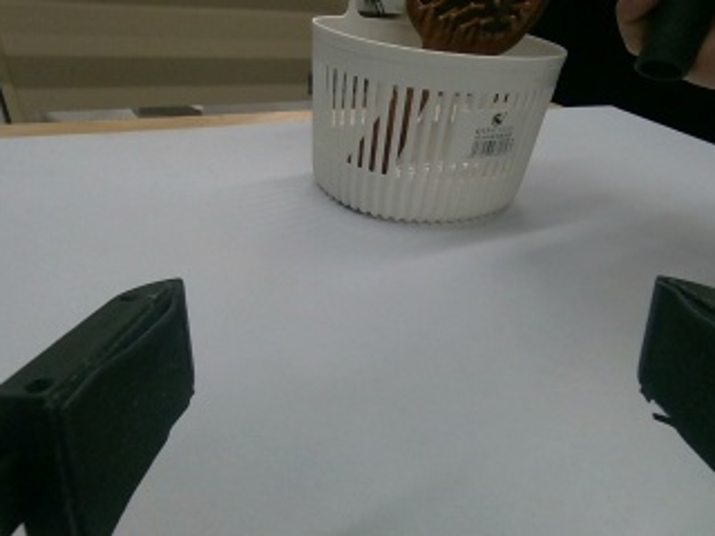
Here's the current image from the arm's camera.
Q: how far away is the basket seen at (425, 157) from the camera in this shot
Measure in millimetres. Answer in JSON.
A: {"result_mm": 273}
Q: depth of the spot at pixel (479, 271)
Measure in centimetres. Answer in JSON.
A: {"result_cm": 26.6}
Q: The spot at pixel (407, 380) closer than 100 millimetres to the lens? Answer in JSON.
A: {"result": false}
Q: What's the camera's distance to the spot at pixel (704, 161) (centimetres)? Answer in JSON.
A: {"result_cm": 47.4}
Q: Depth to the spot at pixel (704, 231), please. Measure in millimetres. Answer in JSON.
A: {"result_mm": 337}
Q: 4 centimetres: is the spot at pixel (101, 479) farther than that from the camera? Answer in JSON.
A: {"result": true}
